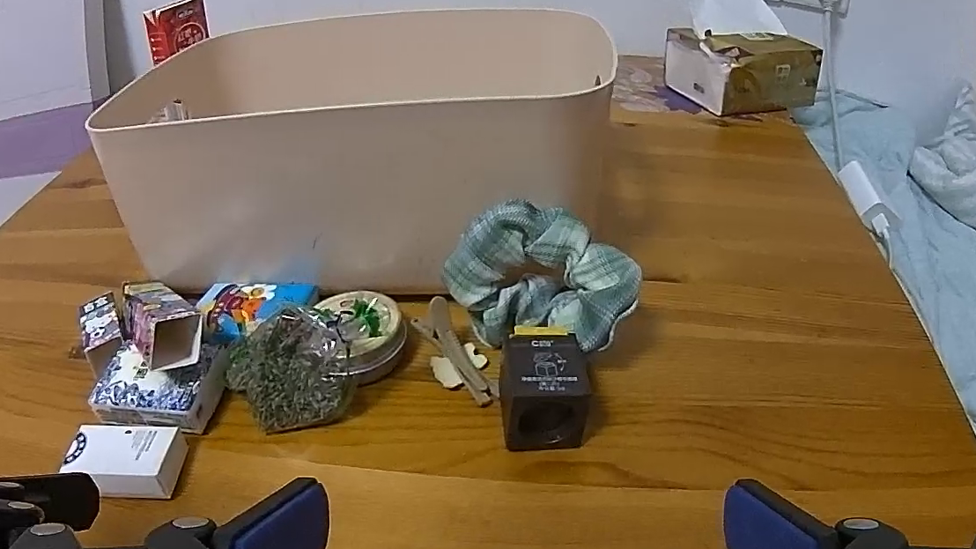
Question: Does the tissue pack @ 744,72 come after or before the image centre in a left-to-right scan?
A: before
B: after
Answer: B

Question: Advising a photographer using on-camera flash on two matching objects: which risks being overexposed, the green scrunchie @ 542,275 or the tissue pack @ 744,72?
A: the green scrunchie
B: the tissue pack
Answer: A

